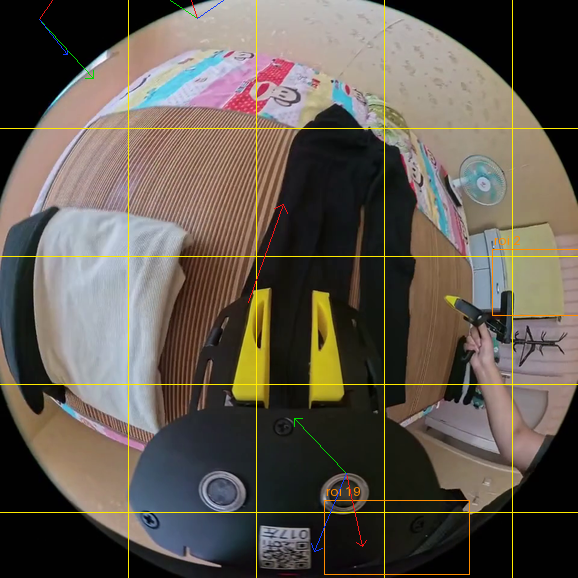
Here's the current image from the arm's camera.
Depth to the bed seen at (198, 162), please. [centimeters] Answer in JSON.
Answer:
{"value_cm": 20.9}
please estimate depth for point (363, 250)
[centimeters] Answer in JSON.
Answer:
{"value_cm": 32.0}
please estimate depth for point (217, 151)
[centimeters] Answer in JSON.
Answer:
{"value_cm": 22.0}
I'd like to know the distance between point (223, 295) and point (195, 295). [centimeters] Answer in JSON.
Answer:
{"value_cm": 4.1}
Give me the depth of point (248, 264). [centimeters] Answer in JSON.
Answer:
{"value_cm": 23.8}
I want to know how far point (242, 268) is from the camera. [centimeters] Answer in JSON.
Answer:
{"value_cm": 23.9}
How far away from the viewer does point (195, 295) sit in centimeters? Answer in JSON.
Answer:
{"value_cm": 21.5}
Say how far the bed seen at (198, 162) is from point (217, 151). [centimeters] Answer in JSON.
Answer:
{"value_cm": 4.2}
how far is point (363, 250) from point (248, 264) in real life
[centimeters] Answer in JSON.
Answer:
{"value_cm": 23.0}
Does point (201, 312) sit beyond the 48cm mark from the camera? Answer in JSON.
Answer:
{"value": false}
